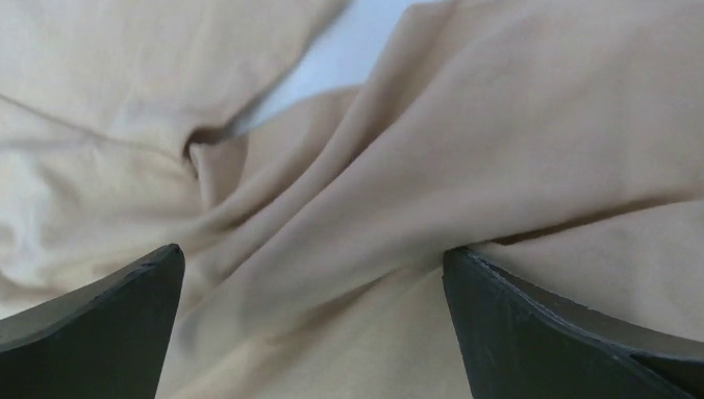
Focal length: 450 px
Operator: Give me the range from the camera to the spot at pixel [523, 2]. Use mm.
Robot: ~168 millimeters
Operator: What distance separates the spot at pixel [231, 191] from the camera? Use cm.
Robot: ~17.9 centimeters
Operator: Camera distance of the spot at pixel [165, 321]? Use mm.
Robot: ~126 millimeters
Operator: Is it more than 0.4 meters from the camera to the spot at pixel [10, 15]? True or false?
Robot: False
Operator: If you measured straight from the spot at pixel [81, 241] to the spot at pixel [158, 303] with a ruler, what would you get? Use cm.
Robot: ~8.9 centimeters
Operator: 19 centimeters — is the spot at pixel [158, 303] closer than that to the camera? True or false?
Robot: True
